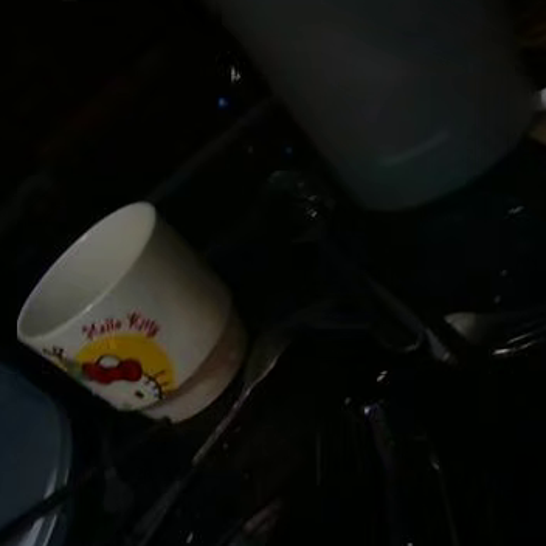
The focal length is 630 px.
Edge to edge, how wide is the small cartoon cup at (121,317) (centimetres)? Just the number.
11.1
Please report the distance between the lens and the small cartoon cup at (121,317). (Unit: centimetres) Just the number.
27.1
